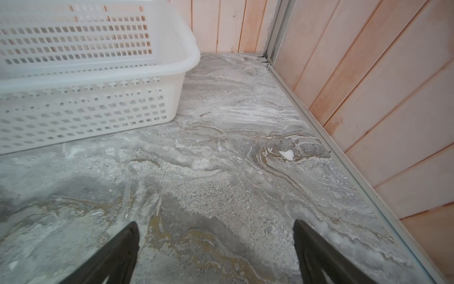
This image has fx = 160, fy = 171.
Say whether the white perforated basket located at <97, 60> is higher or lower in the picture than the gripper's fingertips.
higher
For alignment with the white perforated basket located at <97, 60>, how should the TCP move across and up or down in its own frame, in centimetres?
left by 25 cm, then up by 8 cm
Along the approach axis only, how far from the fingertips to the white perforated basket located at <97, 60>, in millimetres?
291 mm
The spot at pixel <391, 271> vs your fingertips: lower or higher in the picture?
lower
